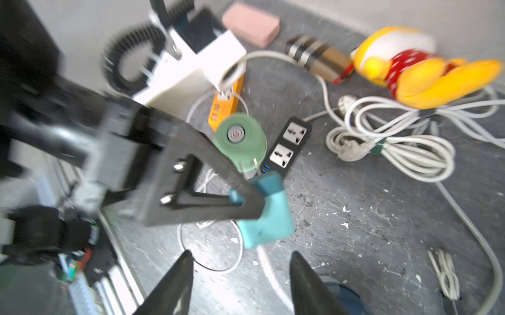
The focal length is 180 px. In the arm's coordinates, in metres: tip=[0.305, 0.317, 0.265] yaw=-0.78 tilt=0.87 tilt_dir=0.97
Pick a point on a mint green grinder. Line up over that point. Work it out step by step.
Mint green grinder: pixel (240, 142)
Going straight down, the gripper lands at: (272, 241)
Gap right in the image ≈ -0.035 m
Gap up in the image ≈ 0.134 m
Image right, in the arm's axes = (cos(yaw), sin(yaw)) = (cos(-0.78), sin(-0.78)) = (0.711, -0.703)
Image up, in the arm's axes = (-sin(yaw), cos(yaw)) = (0.703, 0.711)
Move = gap right × image right + gap up × image up = -0.035 × (0.711, -0.703) + 0.134 × (0.703, 0.711) = (0.069, 0.120) m
New position = tip + move = (0.305, 0.317) + (0.069, 0.120) = (0.374, 0.437) m
Length of the move = √(0.069² + 0.120²) = 0.138 m
Lined up already (within 0.02 m)? 0.138 ≥ 0.02, so no
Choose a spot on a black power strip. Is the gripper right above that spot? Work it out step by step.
Black power strip: pixel (289, 145)
Going straight down, the gripper lands at: (272, 241)
Gap right in the image ≈ 0.044 m
Gap up in the image ≈ 0.160 m
Image right, in the arm's axes = (cos(yaw), sin(yaw)) = (cos(-0.78), sin(-0.78)) = (0.711, -0.703)
Image up, in the arm's axes = (-sin(yaw), cos(yaw)) = (0.703, 0.711)
Move = gap right × image right + gap up × image up = 0.044 × (0.711, -0.703) + 0.160 × (0.703, 0.711) = (0.144, 0.083) m
New position = tip + move = (0.305, 0.317) + (0.144, 0.083) = (0.449, 0.400) m
Length of the move = √(0.144² + 0.083²) = 0.166 m
Lined up (within 0.02 m)? 0.166 ≥ 0.02, so no
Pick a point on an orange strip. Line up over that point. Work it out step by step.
Orange strip: pixel (224, 106)
Going straight down, the gripper lands at: (272, 241)
Gap right in the image ≈ -0.091 m
Gap up in the image ≈ 0.260 m
Image right, in the arm's axes = (cos(yaw), sin(yaw)) = (cos(-0.78), sin(-0.78)) = (0.711, -0.703)
Image up, in the arm's axes = (-sin(yaw), cos(yaw)) = (0.703, 0.711)
Move = gap right × image right + gap up × image up = -0.091 × (0.711, -0.703) + 0.260 × (0.703, 0.711) = (0.118, 0.249) m
New position = tip + move = (0.305, 0.317) + (0.118, 0.249) = (0.423, 0.566) m
Length of the move = √(0.118² + 0.249²) = 0.276 m
Lined up already (within 0.02 m)? 0.276 ≥ 0.02, so no
